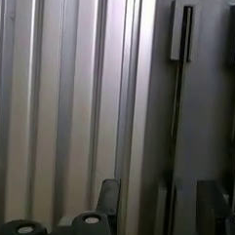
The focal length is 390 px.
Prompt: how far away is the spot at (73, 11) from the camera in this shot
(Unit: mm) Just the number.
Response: 242

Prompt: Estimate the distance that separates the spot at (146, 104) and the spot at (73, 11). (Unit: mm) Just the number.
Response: 76

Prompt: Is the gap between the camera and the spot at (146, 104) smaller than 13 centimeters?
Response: no

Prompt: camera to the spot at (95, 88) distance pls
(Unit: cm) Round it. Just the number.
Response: 25

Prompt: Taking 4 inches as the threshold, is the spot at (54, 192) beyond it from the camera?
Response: yes

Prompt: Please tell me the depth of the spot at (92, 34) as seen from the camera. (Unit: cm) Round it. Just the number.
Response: 24

